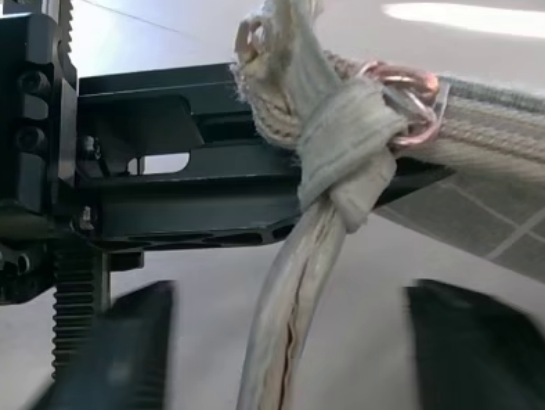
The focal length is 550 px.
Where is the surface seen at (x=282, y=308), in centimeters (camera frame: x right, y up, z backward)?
(0.1, -1.5, -7.8)

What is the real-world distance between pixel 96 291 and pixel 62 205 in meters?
0.023

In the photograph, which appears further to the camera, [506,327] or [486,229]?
[486,229]

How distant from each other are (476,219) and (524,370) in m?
0.045

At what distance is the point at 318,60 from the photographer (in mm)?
84

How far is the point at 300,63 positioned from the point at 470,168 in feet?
0.101

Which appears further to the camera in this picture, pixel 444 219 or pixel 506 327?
pixel 444 219

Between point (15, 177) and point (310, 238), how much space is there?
0.050 meters

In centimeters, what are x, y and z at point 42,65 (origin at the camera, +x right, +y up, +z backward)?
(-4.1, 2.5, -9.6)

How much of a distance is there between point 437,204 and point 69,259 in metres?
0.075

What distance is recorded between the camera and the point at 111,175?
116mm

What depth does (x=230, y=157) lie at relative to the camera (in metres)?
0.107

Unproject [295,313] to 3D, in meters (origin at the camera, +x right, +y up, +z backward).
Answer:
(0.003, -0.016, -0.078)

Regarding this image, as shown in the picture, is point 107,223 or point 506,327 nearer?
point 506,327

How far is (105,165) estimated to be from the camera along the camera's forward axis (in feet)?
0.381

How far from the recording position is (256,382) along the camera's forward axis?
2.96 inches

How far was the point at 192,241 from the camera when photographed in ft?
0.355

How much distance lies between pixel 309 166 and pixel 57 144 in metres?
0.047

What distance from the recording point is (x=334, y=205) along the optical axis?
8.2 cm

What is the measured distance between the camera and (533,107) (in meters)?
0.083

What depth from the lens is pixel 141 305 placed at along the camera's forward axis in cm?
9.4
